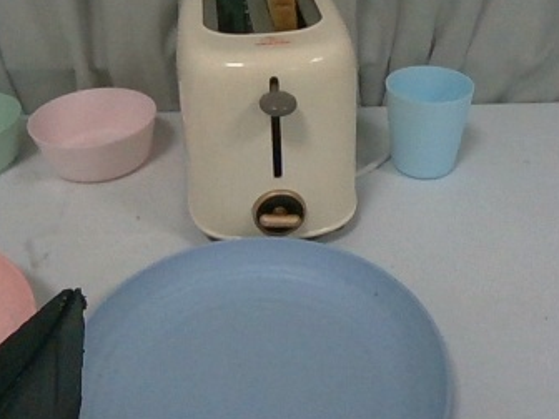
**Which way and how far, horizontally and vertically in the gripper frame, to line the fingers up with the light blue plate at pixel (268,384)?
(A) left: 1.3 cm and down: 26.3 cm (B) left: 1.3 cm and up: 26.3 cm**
A

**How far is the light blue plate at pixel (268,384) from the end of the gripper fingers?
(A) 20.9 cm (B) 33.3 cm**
B

